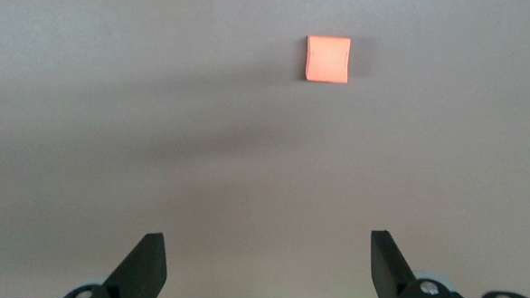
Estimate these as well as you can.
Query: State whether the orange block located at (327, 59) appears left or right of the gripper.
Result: Right.
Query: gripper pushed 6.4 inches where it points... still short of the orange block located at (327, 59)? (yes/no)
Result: Yes.
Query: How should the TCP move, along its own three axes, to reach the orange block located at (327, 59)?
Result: Right by 2.7 inches / up by 3.6 inches / forward by 14.5 inches.
